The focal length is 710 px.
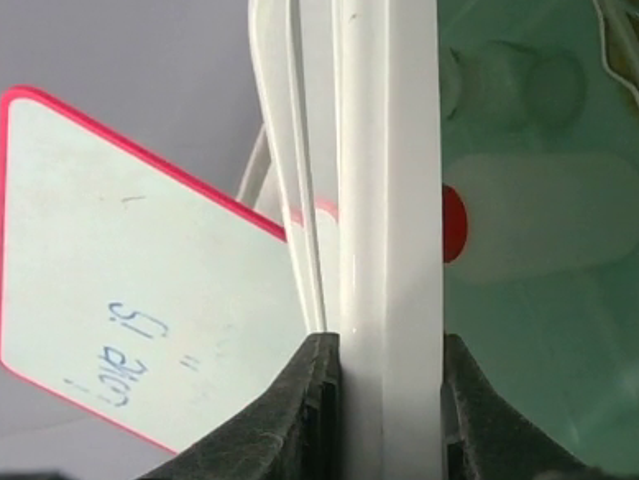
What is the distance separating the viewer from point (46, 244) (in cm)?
53.0

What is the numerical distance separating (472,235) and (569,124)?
124mm

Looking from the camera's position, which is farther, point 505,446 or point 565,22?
point 565,22

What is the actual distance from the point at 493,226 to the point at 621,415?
14.1cm

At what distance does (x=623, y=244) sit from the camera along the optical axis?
334mm

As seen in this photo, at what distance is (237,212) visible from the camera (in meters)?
0.423

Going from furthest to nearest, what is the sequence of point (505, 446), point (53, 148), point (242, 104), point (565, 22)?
point (242, 104)
point (53, 148)
point (565, 22)
point (505, 446)

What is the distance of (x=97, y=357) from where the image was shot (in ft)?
2.108

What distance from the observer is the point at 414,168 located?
0.414 feet

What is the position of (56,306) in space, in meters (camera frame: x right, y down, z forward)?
(-0.205, 0.053, 0.595)

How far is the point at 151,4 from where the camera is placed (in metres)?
0.575

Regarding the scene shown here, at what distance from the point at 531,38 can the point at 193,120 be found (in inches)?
14.99

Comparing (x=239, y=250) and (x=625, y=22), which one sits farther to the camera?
(x=239, y=250)

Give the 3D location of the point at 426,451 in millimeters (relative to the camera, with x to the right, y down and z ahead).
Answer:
(17, 34, 112)

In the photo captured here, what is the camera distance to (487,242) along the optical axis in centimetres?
29.2

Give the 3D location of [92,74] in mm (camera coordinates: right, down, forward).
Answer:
(-180, -133, 608)

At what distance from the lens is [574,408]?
0.347 m

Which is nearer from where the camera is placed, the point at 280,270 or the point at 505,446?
the point at 505,446

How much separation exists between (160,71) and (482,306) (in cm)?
39.2

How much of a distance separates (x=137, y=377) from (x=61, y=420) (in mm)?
439

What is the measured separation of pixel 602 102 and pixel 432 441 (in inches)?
11.51

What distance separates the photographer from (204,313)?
20.47 inches

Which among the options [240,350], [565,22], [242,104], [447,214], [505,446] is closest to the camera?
[505,446]
